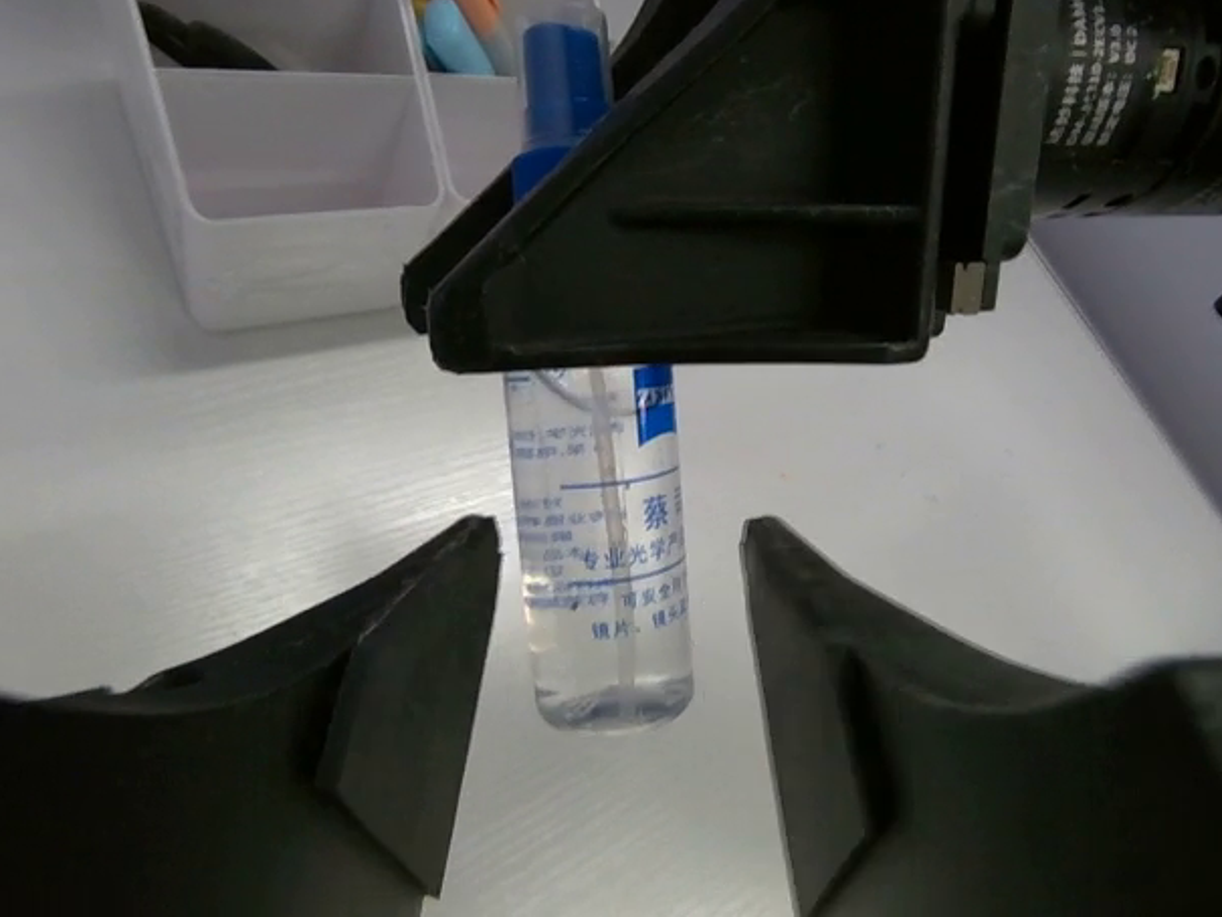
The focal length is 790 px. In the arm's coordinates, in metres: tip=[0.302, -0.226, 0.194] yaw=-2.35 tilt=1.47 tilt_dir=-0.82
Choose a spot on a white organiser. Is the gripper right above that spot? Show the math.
White organiser: pixel (297, 251)
Going straight down, the gripper lands at: (615, 529)
Offset right in the picture: about -0.081 m
Offset up in the picture: about 0.153 m
Picture right, in the arm's axes = (cos(yaw), sin(yaw)) = (cos(-2.35), sin(-2.35)) = (-0.703, -0.711)
Picture up, in the arm's axes = (-sin(yaw), cos(yaw)) = (0.711, -0.703)
Move = offset right * picture right + offset up * picture up = -0.081 * (-0.703, -0.711) + 0.153 * (0.711, -0.703) = (0.166, -0.050) m
New position = tip + move = (0.302, -0.226) + (0.166, -0.050) = (0.468, -0.276) m
Distance to move = sqrt(0.166^2 + (-0.050)^2) = 0.173 m
Lined up (within 0.02 m)? 0.173 >= 0.02, so no
